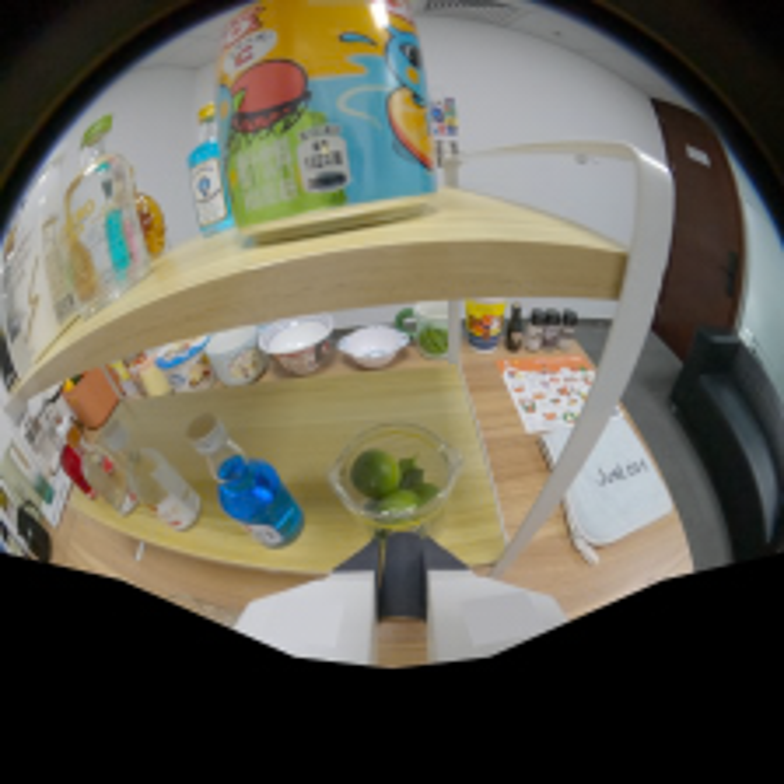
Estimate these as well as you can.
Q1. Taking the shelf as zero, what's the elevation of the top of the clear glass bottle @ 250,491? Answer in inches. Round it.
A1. Its top is 4in up.

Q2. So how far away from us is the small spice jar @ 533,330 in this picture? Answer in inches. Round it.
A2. Roughly 21in.

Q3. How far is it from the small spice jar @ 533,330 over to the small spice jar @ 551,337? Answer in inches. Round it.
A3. Approximately 2in.

